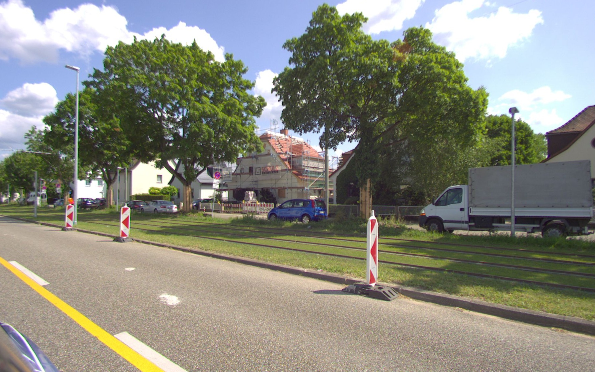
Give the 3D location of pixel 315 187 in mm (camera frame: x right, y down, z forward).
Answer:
(2224, 164, 40015)

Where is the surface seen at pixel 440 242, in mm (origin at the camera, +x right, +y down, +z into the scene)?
(5077, 1943, 11710)

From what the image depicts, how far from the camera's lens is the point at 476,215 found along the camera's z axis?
13227 millimetres

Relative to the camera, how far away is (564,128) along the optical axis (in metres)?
24.2

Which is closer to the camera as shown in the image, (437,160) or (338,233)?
(338,233)

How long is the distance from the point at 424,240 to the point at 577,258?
173 inches

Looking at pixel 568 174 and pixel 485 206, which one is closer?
pixel 568 174

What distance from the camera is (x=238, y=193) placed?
4021 centimetres

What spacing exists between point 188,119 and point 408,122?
1477 cm

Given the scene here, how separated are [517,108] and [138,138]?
84.4 feet

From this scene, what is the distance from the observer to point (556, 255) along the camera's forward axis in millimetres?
8974

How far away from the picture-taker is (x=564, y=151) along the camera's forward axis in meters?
22.4

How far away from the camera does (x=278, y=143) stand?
4206 cm

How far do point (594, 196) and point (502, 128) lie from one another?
31.7 metres

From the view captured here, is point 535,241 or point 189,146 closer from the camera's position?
point 535,241

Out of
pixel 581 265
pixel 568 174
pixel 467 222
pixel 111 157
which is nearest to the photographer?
pixel 581 265

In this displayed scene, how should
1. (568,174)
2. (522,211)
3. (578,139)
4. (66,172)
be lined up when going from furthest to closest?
(66,172) > (578,139) > (522,211) > (568,174)

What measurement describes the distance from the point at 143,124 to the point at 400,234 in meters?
21.4

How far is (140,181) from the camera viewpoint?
6070 cm

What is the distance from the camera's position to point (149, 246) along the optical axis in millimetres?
10191

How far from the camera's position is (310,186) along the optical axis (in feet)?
128

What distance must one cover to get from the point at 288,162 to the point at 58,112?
1009 inches

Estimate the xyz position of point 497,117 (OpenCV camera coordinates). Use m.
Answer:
(23.53, -7.80, 39.16)
